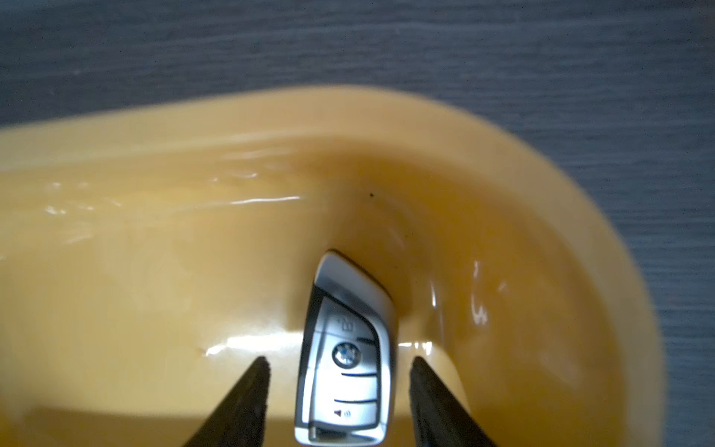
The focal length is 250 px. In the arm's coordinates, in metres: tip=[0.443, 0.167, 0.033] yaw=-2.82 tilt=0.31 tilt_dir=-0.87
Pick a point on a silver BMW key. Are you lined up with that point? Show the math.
Silver BMW key: pixel (346, 373)
Where the gripper would land: (348, 367)
Gap right in the image ≈ 0.000 m
Gap up in the image ≈ 0.000 m
Image right, in the arm's axes = (cos(yaw), sin(yaw)) = (cos(-2.82), sin(-2.82)) = (-0.949, -0.316)
Image up, in the arm's axes = (-sin(yaw), cos(yaw)) = (0.316, -0.949)
Move = gap right × image right + gap up × image up = 0.000 × (-0.949, -0.316) + 0.000 × (0.316, -0.949) = (0.000, 0.000) m
Target = tip + move = (0.443, 0.167) + (0.000, 0.000) = (0.443, 0.167) m
Length of the move = √(0.000² + 0.000²) = 0.000 m
Lined up (within 0.02 m)? 0.000 < 0.02, so yes
